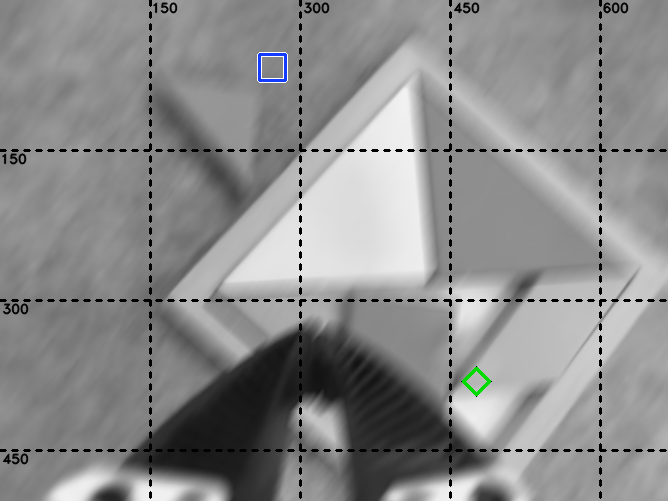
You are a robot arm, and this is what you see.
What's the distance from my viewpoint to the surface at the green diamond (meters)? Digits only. 0.150
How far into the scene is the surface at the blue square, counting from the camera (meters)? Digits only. 0.165
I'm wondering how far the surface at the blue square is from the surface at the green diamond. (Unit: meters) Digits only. 0.126
